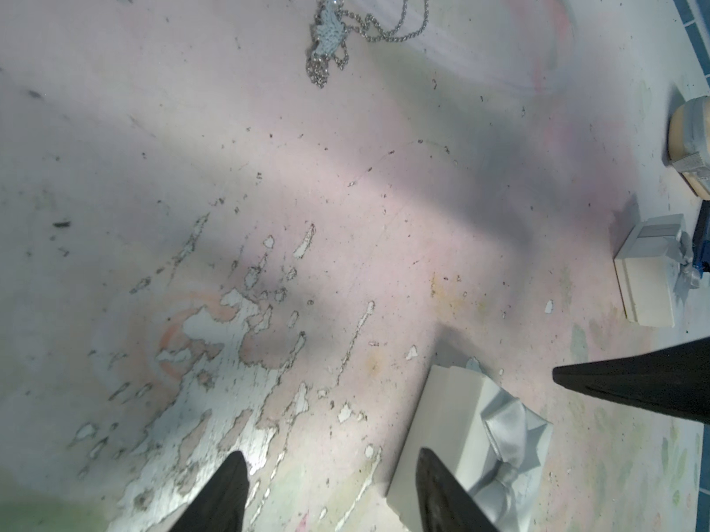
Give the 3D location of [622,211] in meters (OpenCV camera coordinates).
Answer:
(0.266, -0.049, 0.328)

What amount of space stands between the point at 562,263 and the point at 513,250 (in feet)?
0.233

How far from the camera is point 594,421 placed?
0.291 metres

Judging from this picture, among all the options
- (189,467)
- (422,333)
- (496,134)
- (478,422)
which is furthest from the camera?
(496,134)

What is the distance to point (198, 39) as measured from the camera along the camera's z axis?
0.106m

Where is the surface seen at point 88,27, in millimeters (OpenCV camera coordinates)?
(-81, -68, 89)

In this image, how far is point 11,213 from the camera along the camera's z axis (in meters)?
0.077

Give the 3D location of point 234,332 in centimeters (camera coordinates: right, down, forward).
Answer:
(-4.6, 2.4, 10.9)

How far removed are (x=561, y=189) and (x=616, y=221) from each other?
0.366 feet

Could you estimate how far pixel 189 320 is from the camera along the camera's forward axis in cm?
10.1

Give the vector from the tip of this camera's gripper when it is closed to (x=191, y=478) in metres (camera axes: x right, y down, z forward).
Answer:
(-0.051, 0.015, 0.007)

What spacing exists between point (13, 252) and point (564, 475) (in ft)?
1.212

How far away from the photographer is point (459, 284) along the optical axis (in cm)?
18.3

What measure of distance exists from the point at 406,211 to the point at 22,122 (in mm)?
145

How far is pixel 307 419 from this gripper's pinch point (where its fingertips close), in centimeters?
3.7

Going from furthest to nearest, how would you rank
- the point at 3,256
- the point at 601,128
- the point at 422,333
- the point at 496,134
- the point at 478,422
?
1. the point at 601,128
2. the point at 496,134
3. the point at 422,333
4. the point at 478,422
5. the point at 3,256

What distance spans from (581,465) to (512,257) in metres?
0.207

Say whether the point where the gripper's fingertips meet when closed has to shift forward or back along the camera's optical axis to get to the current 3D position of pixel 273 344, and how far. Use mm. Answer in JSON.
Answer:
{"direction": "forward", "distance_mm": 26}

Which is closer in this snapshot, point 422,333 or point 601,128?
point 422,333

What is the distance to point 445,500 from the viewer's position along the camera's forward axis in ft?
0.228

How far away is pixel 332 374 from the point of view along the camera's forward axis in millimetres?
133

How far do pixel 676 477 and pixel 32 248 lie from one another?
0.721 meters

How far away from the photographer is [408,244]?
0.526ft

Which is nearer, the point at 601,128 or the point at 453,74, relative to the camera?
the point at 453,74

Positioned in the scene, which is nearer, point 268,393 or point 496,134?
point 268,393

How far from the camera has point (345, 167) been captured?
14.0 centimetres

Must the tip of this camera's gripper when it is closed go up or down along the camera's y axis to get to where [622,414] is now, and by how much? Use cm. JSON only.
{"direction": "down", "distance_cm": 9.0}
